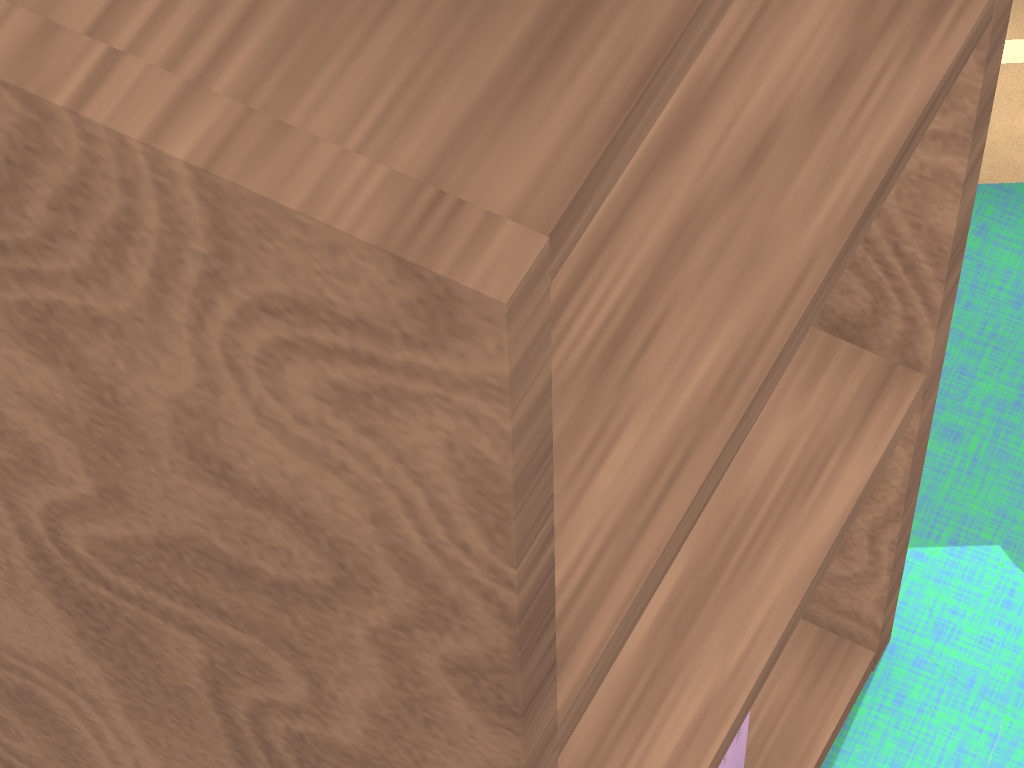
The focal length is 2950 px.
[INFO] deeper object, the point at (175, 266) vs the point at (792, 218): The point at (792, 218).
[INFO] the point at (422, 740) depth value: 617 millimetres.
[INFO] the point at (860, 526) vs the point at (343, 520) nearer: The point at (343, 520).
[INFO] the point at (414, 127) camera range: 476 millimetres.
